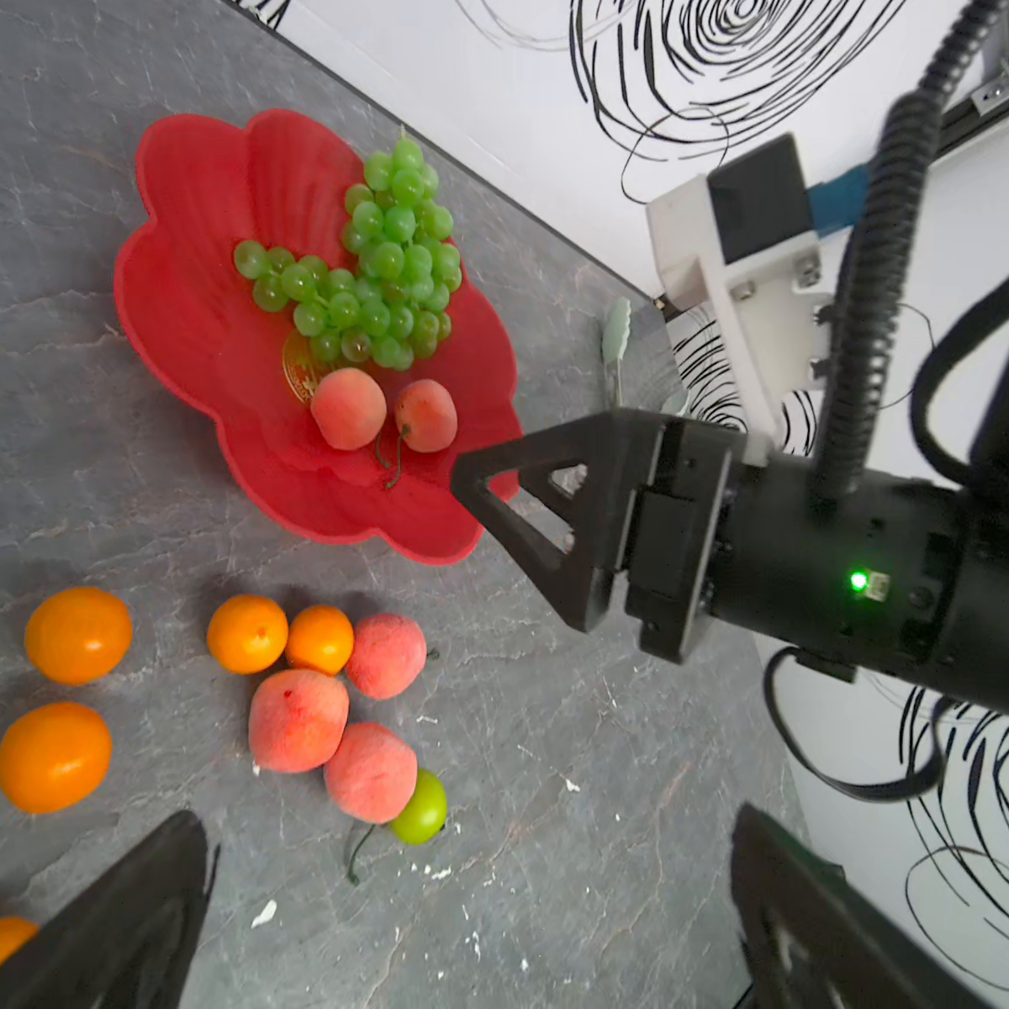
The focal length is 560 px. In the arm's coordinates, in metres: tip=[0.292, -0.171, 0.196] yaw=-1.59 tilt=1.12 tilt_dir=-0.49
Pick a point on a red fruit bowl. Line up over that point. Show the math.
Red fruit bowl: at (233, 183)
Spot straight below the gripper: (134, 820)
Error right in the image: about -0.031 m (measured parallel to the ground, though from here the point appears right of the landing spot)
Error up in the image: about 0.282 m
Image right, in the arm's axes = (cos(yaw), sin(yaw)) = (cos(-1.59), sin(-1.59)) = (-0.019, -1.000)
Image up, in the arm's axes = (-sin(yaw), cos(yaw)) = (1.000, -0.019)
Move = error right * image right + error up * image up = -0.031 * (-0.019, -1.000) + 0.282 * (1.000, -0.019) = (0.283, 0.026) m
Target = tip + move = (0.292, -0.171) + (0.283, 0.026) = (0.575, -0.145) m
Distance to move = sqrt(0.283^2 + 0.026^2) = 0.284 m
Lined up before the move (within 0.02 m)? 0.284 >= 0.02, so no
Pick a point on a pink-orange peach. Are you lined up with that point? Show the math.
Pink-orange peach: at (351, 404)
Spot straight below the gripper: (134, 820)
Error right in the image: about 0.051 m
Error up in the image: about 0.188 m
Image right, in the arm's axes = (cos(yaw), sin(yaw)) = (cos(-1.59), sin(-1.59)) = (-0.019, -1.000)
Image up, in the arm's axes = (-sin(yaw), cos(yaw)) = (1.000, -0.019)
Move = error right * image right + error up * image up = 0.051 * (-0.019, -1.000) + 0.188 * (1.000, -0.019) = (0.187, -0.055) m
Target = tip + move = (0.292, -0.171) + (0.187, -0.055) = (0.479, -0.226) m
Distance to move = sqrt(0.187^2 + (-0.055)^2) = 0.195 m
Lined up (within 0.02 m)? 0.195 >= 0.02, so no
